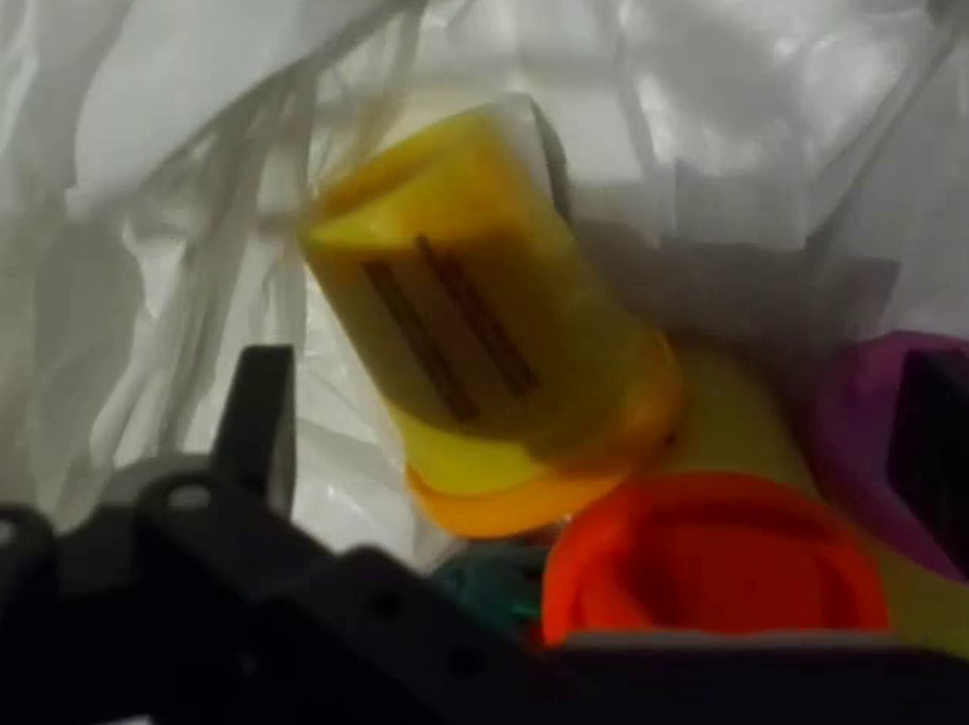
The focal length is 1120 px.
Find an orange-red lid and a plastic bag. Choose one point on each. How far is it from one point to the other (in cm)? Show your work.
Orange-red lid: at (706, 551), depth ≈ 17.0 cm
Plastic bag: at (910, 5), depth ≈ 17.7 cm
Offset in the image plane ≈ 9.1 cm
Depth offset = 17.7 - 17.0 = 0.7 cm
Distance = √(offset in the image plane² + depth offset²) = √(9.1² + 0.7²) = 9.1 cm
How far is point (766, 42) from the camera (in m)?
0.183
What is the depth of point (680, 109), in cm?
19.0
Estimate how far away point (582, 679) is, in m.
0.087
